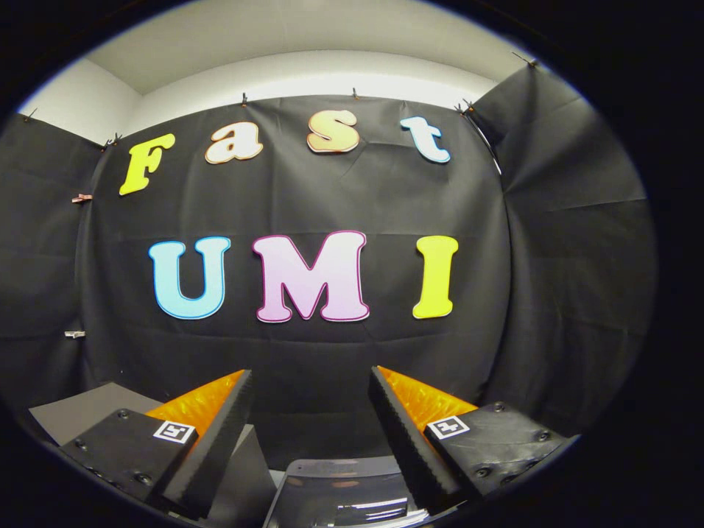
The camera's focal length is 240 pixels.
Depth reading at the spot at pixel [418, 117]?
32.6 inches

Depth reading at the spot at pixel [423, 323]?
29.7 inches

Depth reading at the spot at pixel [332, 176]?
29.7 inches

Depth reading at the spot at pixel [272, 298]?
27.6 inches

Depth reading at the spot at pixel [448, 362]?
29.7 inches

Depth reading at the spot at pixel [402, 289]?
29.7 inches

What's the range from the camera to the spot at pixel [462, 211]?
31.9 inches

